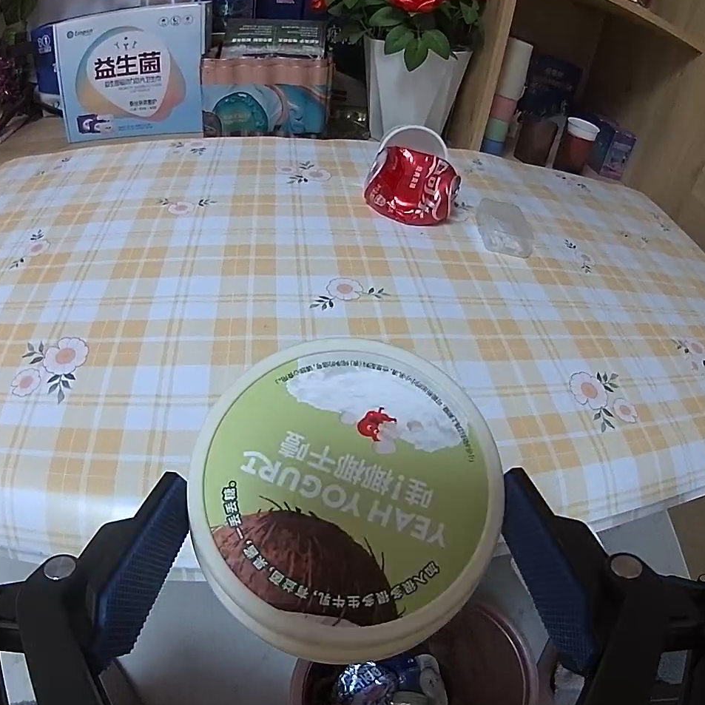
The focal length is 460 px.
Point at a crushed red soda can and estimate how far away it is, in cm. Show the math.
Pixel: (411, 188)
Edges: (369, 174), (455, 200)
Span in pixels = sqrt((455 - 369)^2 + (200 - 174)^2) = 90 px
True span: about 9.7 cm
Depth = focal length * true span / span in pixels = 460 * 9.7 / 90 = 49.6 cm
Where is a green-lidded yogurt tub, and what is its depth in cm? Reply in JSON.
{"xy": [345, 481], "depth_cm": 10.5}
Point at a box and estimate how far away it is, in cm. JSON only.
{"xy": [128, 68], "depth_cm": 58.9}
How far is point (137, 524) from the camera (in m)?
0.088
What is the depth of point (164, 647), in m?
0.556
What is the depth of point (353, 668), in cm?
51.8
